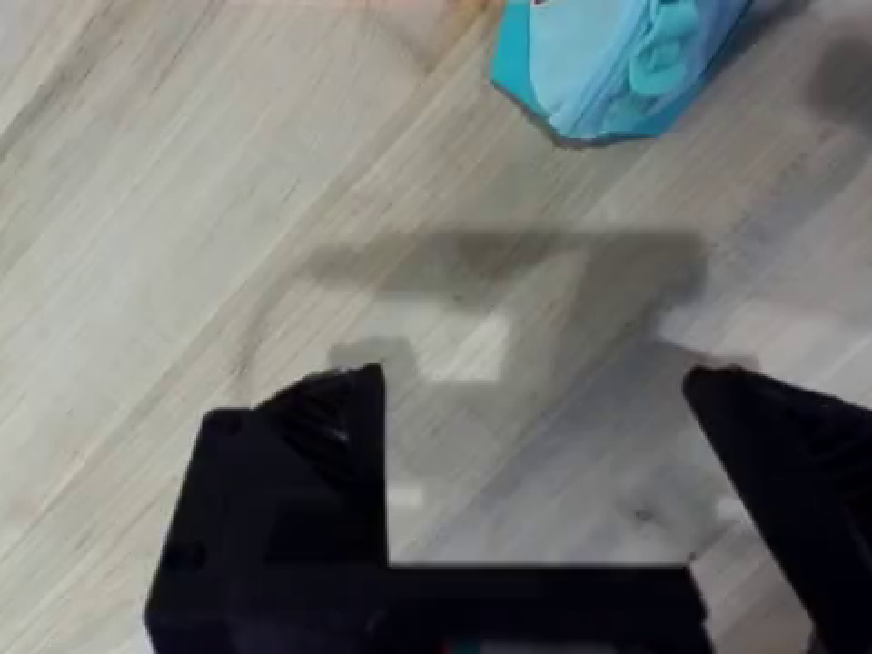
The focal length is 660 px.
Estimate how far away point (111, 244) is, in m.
0.31
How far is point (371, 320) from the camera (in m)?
0.30
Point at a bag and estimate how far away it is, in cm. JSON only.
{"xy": [620, 64], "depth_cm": 21.1}
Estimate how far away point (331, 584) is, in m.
0.11
